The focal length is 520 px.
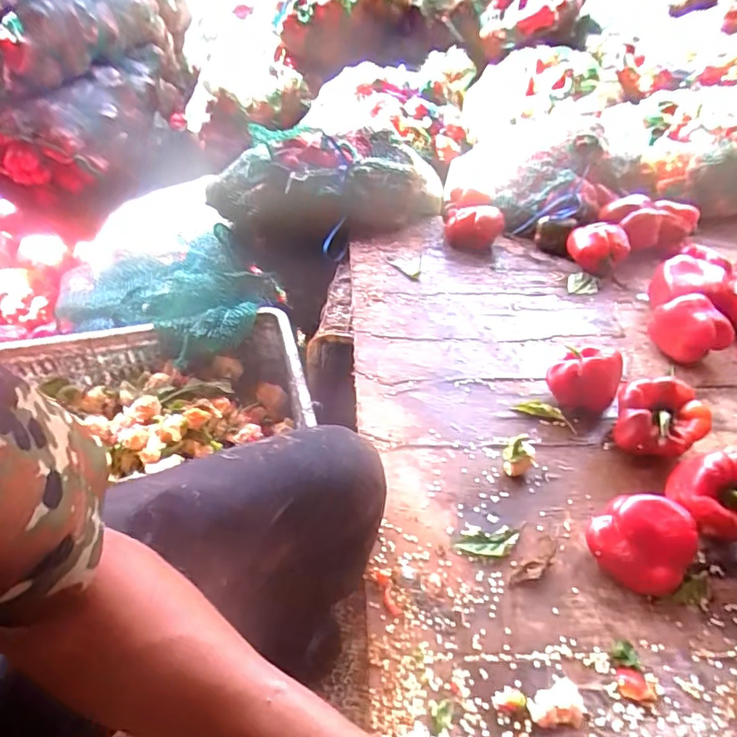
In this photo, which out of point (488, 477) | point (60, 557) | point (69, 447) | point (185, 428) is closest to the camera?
point (60, 557)

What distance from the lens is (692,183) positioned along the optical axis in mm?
1129

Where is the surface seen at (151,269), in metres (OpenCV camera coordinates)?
(-0.435, -0.200, 1.046)

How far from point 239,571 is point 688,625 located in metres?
0.416

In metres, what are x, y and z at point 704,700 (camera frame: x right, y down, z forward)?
(0.285, 0.282, 0.443)

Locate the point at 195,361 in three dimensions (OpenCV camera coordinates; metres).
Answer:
(-0.295, -0.012, 0.891)

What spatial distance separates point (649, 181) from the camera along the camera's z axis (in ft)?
3.748

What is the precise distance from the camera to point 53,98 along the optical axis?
1296 millimetres

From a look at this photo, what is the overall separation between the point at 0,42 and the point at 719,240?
5.616 ft

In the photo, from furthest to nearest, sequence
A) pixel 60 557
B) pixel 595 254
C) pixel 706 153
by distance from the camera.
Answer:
pixel 706 153, pixel 595 254, pixel 60 557

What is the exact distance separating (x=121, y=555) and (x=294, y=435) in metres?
0.191

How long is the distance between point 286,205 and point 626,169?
719 millimetres

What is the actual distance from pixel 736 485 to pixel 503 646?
28.7 cm

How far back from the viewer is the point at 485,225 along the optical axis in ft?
3.258

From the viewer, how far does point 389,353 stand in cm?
74.6

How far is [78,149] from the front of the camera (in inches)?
53.41

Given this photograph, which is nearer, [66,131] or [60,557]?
[60,557]

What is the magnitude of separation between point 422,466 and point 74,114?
4.513ft

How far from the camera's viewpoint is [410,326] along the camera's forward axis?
79.1 centimetres

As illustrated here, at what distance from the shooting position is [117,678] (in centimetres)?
29.1

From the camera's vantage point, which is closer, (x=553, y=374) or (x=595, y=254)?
(x=553, y=374)

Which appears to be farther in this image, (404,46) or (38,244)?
(404,46)

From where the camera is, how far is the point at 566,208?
3.265 ft
